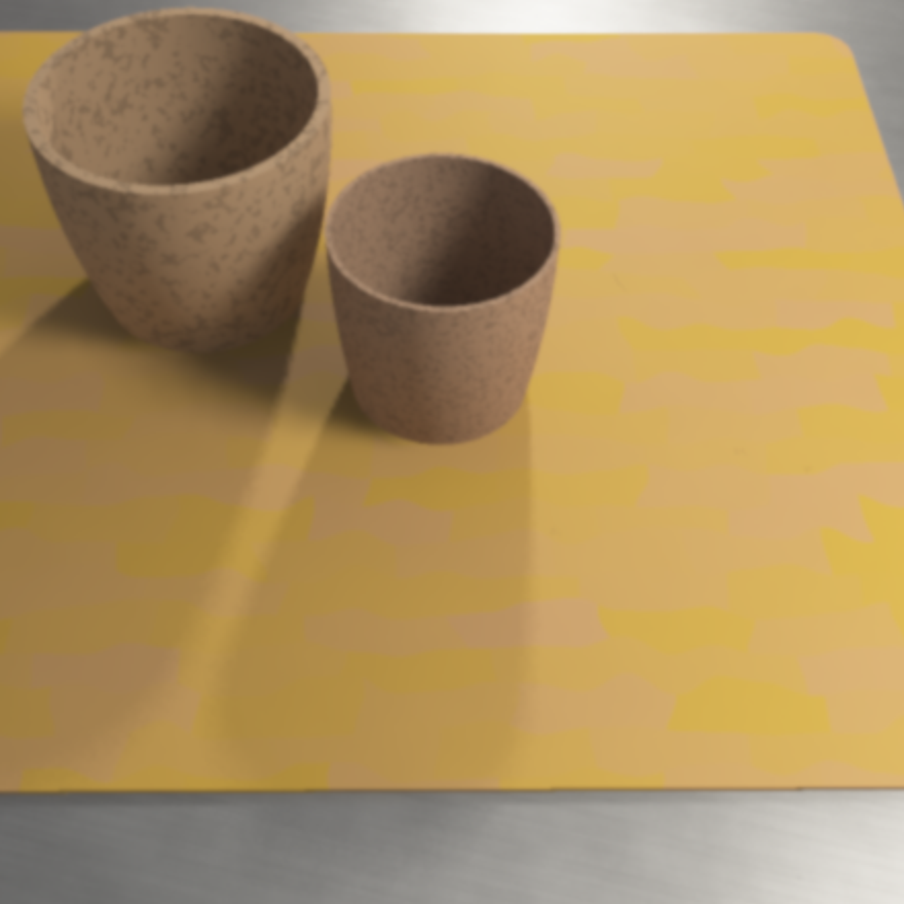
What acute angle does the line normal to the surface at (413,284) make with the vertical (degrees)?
roughly 83 deg

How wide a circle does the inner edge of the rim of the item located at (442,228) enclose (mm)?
roughly 80 mm

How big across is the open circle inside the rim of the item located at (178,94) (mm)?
roughly 105 mm

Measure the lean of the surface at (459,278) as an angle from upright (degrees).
roughly 7 deg

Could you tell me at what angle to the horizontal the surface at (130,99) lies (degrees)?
roughly 84 deg

